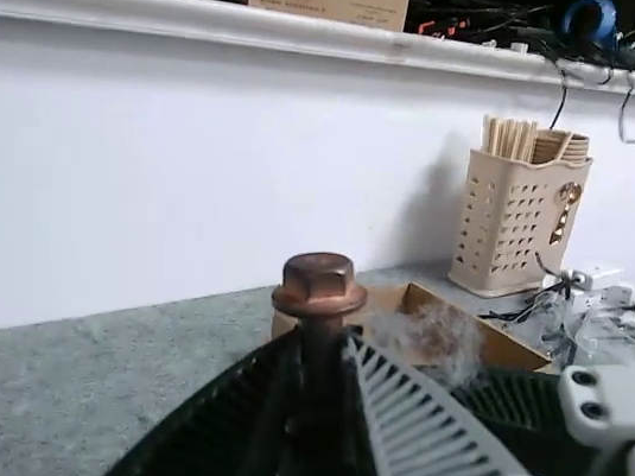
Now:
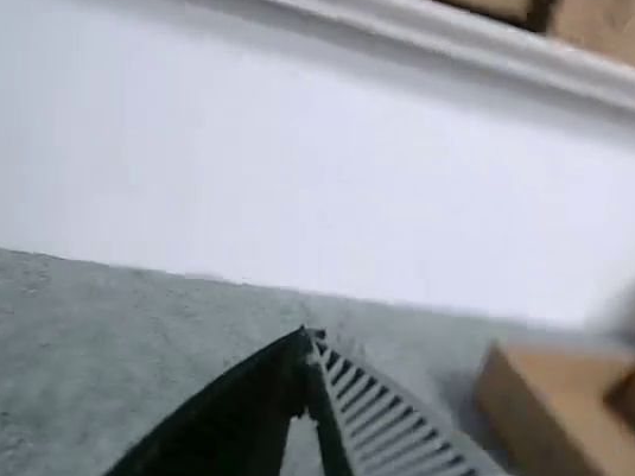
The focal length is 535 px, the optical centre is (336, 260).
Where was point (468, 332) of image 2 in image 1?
[265, 303]
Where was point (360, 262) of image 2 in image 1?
[132, 269]
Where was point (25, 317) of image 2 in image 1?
out of view
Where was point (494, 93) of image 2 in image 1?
[211, 68]
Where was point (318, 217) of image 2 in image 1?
[67, 236]
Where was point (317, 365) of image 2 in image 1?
on the gripper
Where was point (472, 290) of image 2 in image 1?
[259, 262]
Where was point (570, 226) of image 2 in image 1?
[327, 178]
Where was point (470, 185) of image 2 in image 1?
[220, 163]
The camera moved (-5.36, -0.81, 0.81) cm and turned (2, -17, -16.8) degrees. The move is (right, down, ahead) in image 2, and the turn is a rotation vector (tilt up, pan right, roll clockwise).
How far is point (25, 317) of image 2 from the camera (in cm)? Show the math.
Match in image 1: out of view, so can't triangulate
Depth: about 36.6 cm
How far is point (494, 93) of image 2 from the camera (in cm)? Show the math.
Match in image 1: (211, 68)
Lens distortion: small
With the camera's turn undone = (211, 68) rotated by (-2, 17, 16.8) degrees = (427, 86)
Shift in x = 427 - 494 = -67 px
Pixels from centre = 427 - 336 = 91 px
Depth = (focal length * move right - pixels from centre * move ahead) / shift = (535 * (-5.36) - 91 * 0.81) / (-67) = (-2867.6 - 73.71) / (-67) = -2941.31 / (-67) = 43.9 cm
